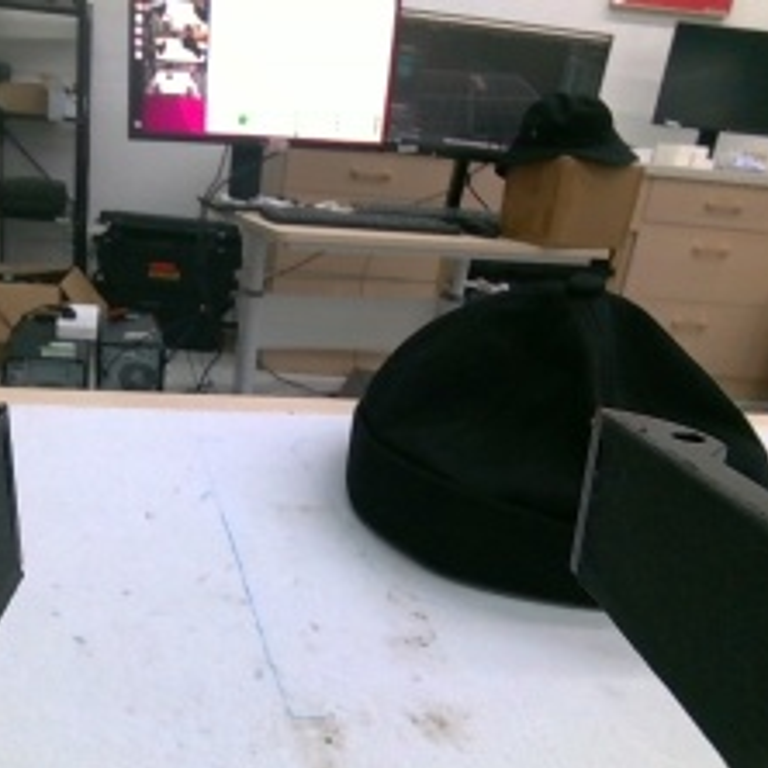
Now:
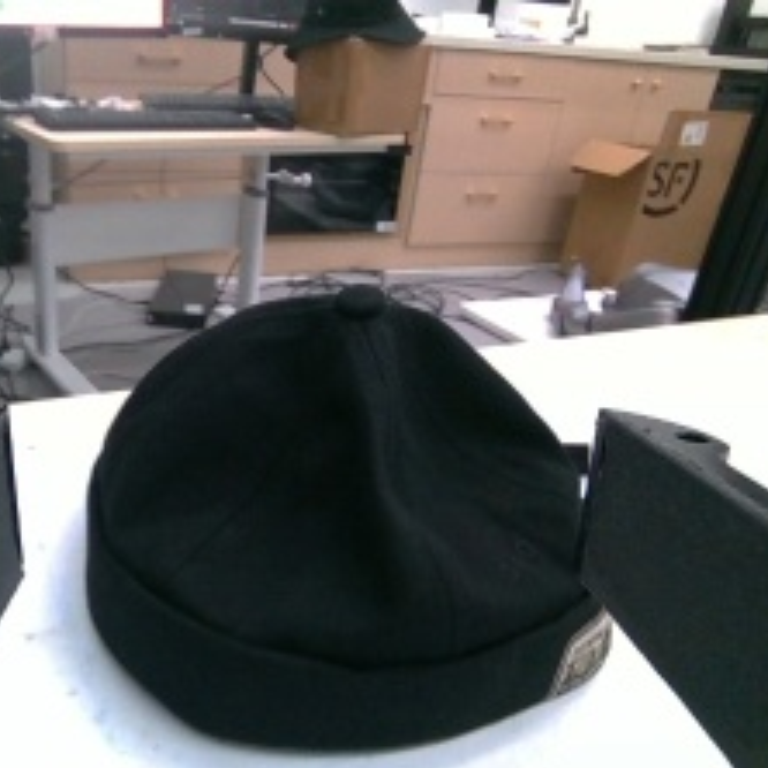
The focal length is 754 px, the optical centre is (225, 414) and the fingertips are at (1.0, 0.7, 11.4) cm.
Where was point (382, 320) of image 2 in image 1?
[603, 299]
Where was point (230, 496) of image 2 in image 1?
[470, 414]
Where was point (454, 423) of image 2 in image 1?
[654, 388]
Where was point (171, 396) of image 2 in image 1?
[430, 345]
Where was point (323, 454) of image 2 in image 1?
[548, 391]
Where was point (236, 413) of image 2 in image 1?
[481, 358]
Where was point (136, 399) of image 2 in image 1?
[399, 353]
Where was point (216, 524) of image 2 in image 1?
[457, 430]
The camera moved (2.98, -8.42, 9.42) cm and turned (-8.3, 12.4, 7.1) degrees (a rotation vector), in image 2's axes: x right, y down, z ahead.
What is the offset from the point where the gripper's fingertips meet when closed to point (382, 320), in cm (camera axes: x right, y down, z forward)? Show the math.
Same point in image 1: (603, 299)
Lens distortion: small
Without the rotation = (603, 299) rotated by (8.3, -12.4, -7.1) degrees = (403, 163)
Shift in y = 163 - 320 = -157 px
Pixels from centre = 163 - 414 = -251 px
Depth = (focal length * move down - pixels from centre * move ahead) / shift = (754 * (-8.42) - (-251) * 9.42) / (-157) = (-6348.68 - (-2364.42)) / (-157) = -3984.26 / (-157) = 25.4 cm
Right of the camera = (x - centre x) * depth / focal length = (382 - 225) * 25.4 / 754 = 5.3 cm
Down from the camera = (y - centre y) * depth / focal length = (320 - 414) * 25.4 / 754 = -3.2 cm
Offset = (right, down, depth) - fingertips = (5.3, -3.2, 25.4) - (1.0, 0.7, 11.4) = (4.3, -3.9, 14.0) cm
Between the fingers? no
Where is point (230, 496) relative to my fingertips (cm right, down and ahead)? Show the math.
Same point in image 1: (470, 414)
Lens distortion: small
Without the rotation = (470, 414) rotated by (8.3, -12.4, -7.1) degrees = (293, 287)
Shift in y = 287 - 496 = -209 px
Pixels from centre = 287 - 414 = -127 px
Depth = (focal length * move down - pixels from centre * move ahead) / shift = (754 * (-8.42) - (-127) * 9.42) / (-209) = (-6348.68 - (-1196.34)) / (-209) = -5152.34 / (-209) = 24.7 cm
Right of the camera = (x - centre x) * depth / focal length = (230 - 225) * 24.7 / 754 = 0.2 cm
Down from the camera = (y - centre y) * depth / focal length = (496 - 414) * 24.7 / 754 = 2.7 cm
Offset = (right, down, depth) - fingertips = (0.2, 2.7, 24.7) - (1.0, 0.7, 11.4) = (-0.8, 2.0, 13.3) cm
Between the fingers? no
